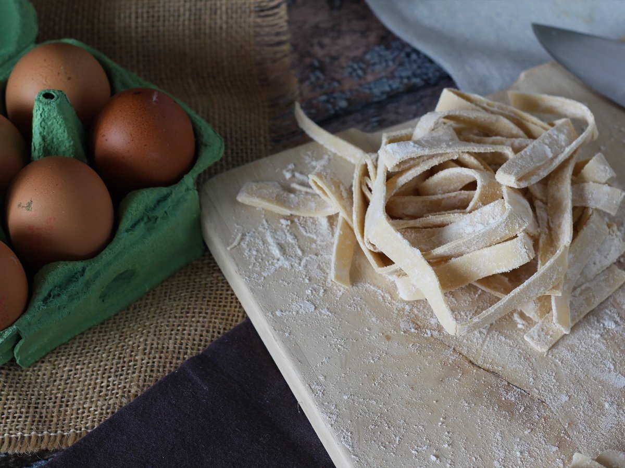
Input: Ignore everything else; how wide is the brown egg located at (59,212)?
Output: Best guess: 0.045 meters.
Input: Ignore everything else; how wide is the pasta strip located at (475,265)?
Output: Best guess: 0.011 meters.
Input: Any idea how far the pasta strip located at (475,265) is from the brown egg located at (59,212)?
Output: About 0.175 meters apart.
